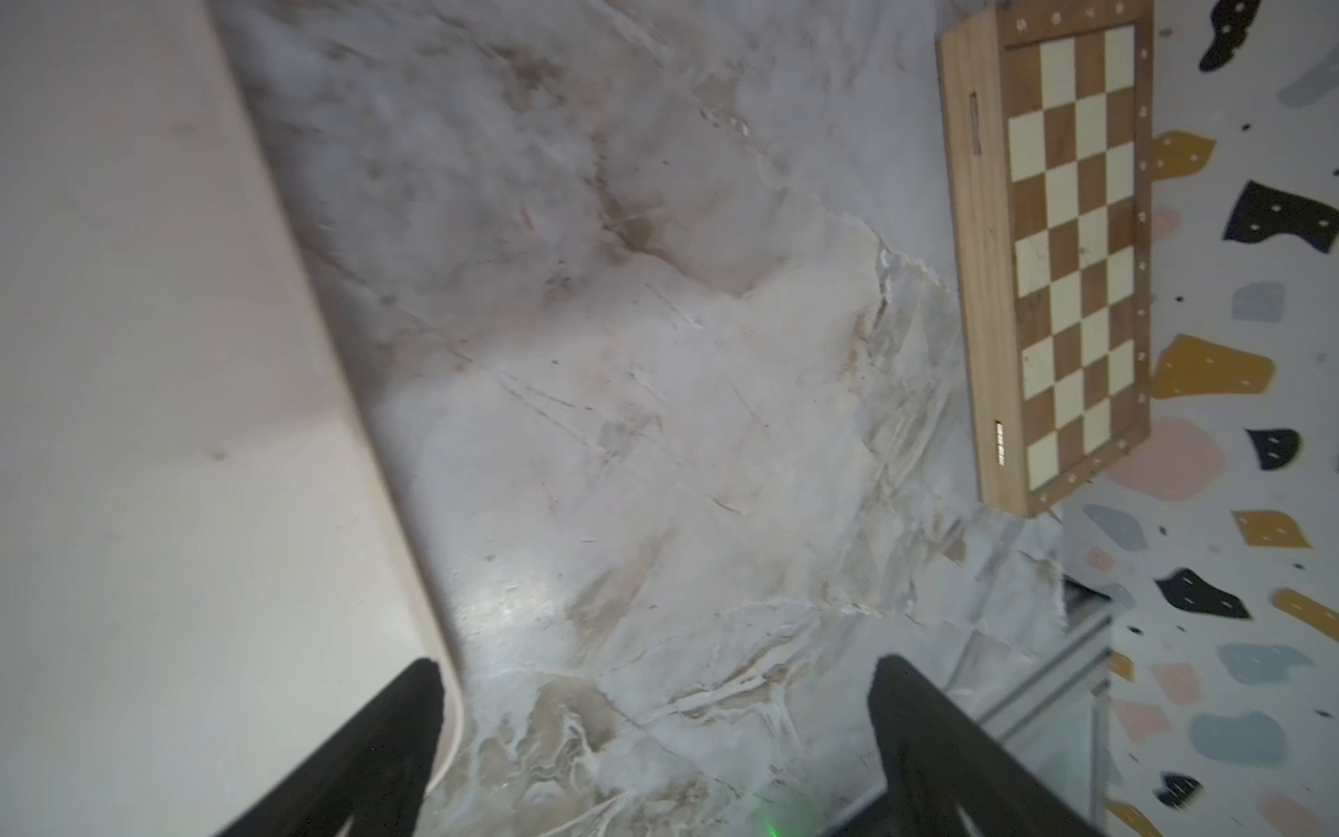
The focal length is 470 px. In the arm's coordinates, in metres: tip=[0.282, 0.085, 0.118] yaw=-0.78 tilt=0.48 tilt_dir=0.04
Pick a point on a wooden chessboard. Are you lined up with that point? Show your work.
Wooden chessboard: at (1048, 65)
Going straight down, the gripper lands at: (577, 519)
Gap right in the picture ≈ 0.212 m
Gap up in the picture ≈ 0.186 m
Picture right, in the arm's axes = (cos(yaw), sin(yaw)) = (cos(-0.78), sin(-0.78)) = (0.711, -0.703)
Picture up, in the arm's axes = (-sin(yaw), cos(yaw)) = (0.703, 0.711)
Move = gap right × picture right + gap up × picture up = 0.212 × (0.711, -0.703) + 0.186 × (0.703, 0.711) = (0.281, -0.017) m
Goal = tip + move = (0.282, 0.085) + (0.281, -0.017) = (0.563, 0.068) m
Length of the move = √(0.281² + (-0.017)²) = 0.282 m
Lined up (within 0.02 m)? 0.282 ≥ 0.02, so no
